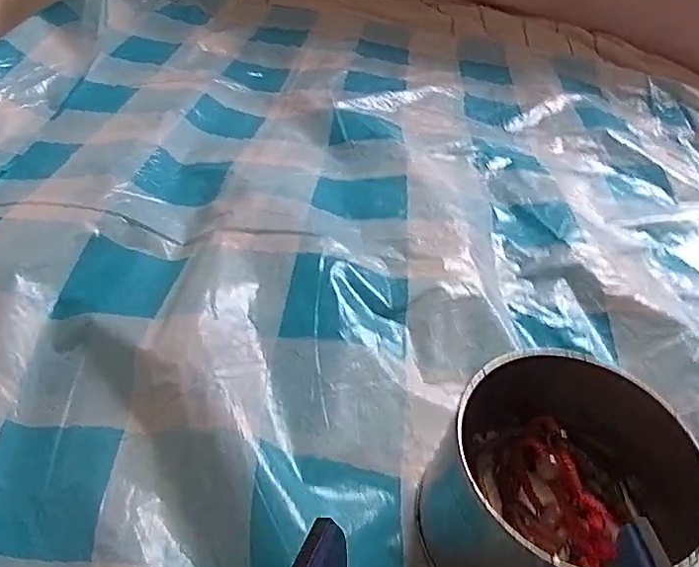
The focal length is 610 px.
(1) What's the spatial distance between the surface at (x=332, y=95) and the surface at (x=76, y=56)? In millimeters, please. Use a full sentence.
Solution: A straight line from the surface at (x=332, y=95) to the surface at (x=76, y=56) would be 227 mm long.
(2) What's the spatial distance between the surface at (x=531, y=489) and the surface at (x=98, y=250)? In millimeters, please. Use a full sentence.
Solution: A straight line from the surface at (x=531, y=489) to the surface at (x=98, y=250) would be 229 mm long.
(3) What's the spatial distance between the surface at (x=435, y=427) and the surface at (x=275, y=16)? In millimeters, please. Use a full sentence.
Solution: A straight line from the surface at (x=435, y=427) to the surface at (x=275, y=16) would be 590 mm long.
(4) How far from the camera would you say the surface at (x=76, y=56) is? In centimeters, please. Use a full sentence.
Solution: The distance between the lens and the surface at (x=76, y=56) is 45.4 cm.
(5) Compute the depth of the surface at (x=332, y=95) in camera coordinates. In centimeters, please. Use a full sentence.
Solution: The surface at (x=332, y=95) lies at roughly 51.2 cm from the camera.
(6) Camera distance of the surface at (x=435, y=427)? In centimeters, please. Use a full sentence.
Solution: The surface at (x=435, y=427) is at a depth of 23.6 cm.
